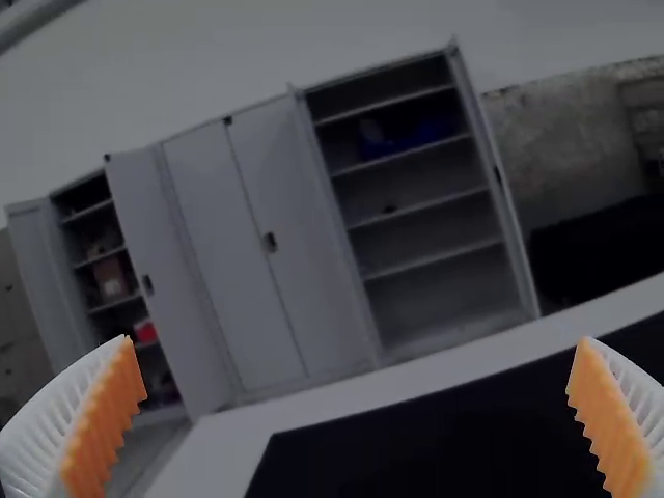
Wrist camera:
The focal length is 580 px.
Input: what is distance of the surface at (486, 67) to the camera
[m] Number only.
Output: 3.88
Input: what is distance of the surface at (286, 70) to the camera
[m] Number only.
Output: 3.63
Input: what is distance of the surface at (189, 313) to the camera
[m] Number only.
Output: 3.53
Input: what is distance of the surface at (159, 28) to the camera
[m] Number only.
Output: 3.58
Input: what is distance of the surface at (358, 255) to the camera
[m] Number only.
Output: 3.91
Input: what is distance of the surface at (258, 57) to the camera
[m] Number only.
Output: 3.62
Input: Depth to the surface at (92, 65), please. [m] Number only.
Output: 3.63
